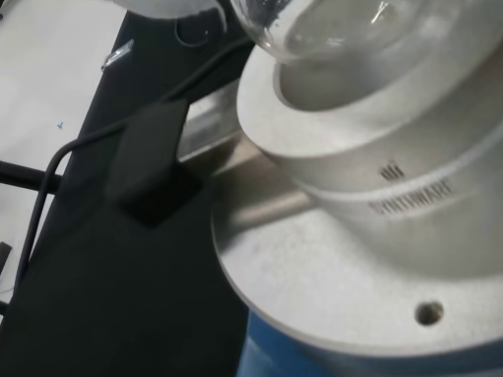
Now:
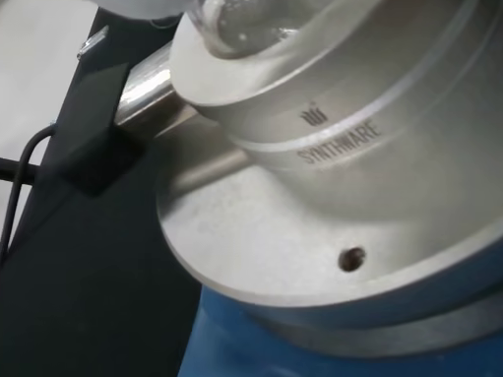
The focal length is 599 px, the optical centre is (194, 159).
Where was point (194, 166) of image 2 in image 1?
[253, 204]
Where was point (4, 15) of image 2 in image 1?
[16, 16]
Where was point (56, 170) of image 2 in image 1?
[116, 200]
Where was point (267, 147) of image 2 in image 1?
[337, 195]
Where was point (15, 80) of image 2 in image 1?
[25, 81]
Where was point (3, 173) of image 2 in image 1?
[25, 182]
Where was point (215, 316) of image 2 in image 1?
[265, 349]
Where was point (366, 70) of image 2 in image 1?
[448, 133]
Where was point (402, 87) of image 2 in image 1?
[480, 149]
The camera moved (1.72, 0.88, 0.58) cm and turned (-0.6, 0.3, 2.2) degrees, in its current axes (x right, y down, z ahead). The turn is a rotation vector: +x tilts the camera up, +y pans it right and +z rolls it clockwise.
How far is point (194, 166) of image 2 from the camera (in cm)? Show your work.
In image 1: (253, 204)
Lens distortion: small
Corrected for the turn = (253, 204) rotated by (0.6, -0.3, -2.2) degrees = (251, 195)
Shift in x = 251 - 194 = 57 px
Pixels from centre = 251 - 194 = 57 px
Depth = (focal length * move right - pixels from centre * move ahead) / shift = (599 * 1.72 - 57 * 0.58) / 57 = (1030.28 - 33.06) / 57 = 997.22 / 57 = 17.5 cm
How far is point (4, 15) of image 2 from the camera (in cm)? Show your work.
In image 1: (16, 16)
Lens distortion: small
Corrected for the turn = (16, 16) rotated by (0.6, -0.3, -2.2) degrees = (7, 16)
Shift in x = 7 - 4 = 3 px, too small to triangulate
Depth ≈ 466.9 cm
